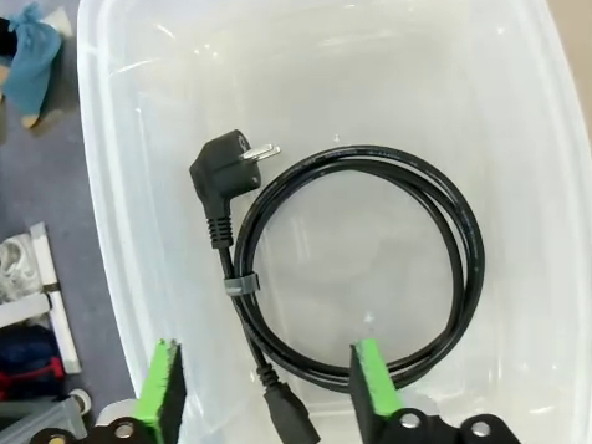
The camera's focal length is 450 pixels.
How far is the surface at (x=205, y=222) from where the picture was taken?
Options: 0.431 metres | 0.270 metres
0.270 metres

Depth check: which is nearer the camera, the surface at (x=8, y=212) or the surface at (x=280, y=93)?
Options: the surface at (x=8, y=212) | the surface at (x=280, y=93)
the surface at (x=280, y=93)

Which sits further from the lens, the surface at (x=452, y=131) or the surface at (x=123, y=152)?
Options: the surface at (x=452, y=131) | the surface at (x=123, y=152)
the surface at (x=452, y=131)

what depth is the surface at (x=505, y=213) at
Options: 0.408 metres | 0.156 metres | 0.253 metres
0.253 metres

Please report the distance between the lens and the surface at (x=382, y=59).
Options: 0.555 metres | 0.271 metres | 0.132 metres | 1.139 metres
0.271 metres

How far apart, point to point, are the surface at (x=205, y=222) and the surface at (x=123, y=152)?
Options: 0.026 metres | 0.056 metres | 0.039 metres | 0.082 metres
0.082 metres

